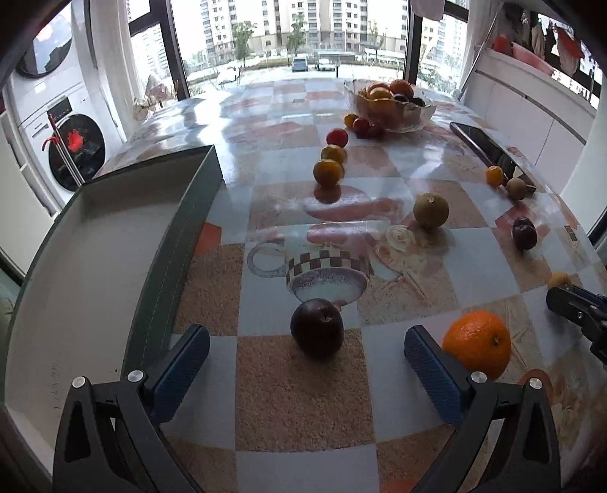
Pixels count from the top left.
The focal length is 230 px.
Prompt: is the point at (249,349) nearer to camera compared to the point at (449,372)
Return a boolean.
Response: False

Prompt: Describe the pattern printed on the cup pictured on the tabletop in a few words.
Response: A dark and light checkered band

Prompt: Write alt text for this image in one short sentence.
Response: Two dark gripper fingers reach over a table scattered with fruit, with a bright window behind.

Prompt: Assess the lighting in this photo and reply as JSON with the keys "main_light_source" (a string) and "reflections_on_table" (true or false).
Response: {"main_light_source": "daylight from the windows", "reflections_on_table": true}

Prompt: Please determine whether the point at (238,382) is closer to the camera than the point at (317,201). Return a boolean.
Response: True

Prompt: Distance of the dark plum located at (317,328) from the lens? Tell me briefly.
Response: 9.6 centimetres or so.

